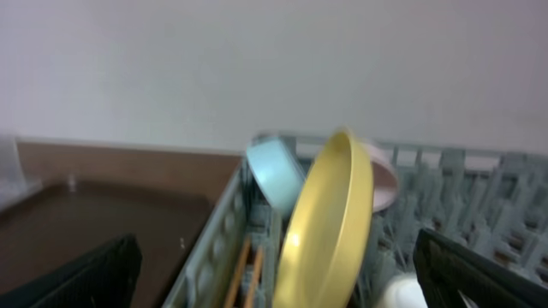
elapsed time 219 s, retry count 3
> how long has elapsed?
219 s
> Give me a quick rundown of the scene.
A grey rack holds a yellow plate standing on edge, with light blue and pale pink items behind it. A dark brown tray-like surface is off to the left, and there's a plain pale wall at the back. Dark gripper fingers show at the bottom corners, and the image is blurry.
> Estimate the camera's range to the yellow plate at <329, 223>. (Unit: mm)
291
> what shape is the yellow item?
Round and flat, like a plate.
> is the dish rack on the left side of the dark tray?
No, it's on the right of it.
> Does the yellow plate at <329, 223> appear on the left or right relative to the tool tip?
right
